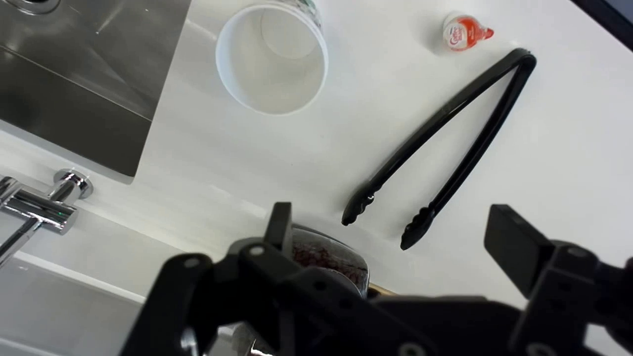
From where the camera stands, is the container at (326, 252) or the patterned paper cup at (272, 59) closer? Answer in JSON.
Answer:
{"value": "patterned paper cup"}
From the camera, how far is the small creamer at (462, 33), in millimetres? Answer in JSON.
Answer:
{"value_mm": 349}
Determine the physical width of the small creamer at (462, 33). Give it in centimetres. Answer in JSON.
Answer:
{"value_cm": 3.7}
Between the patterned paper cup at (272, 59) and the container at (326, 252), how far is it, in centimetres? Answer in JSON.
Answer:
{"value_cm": 26.6}
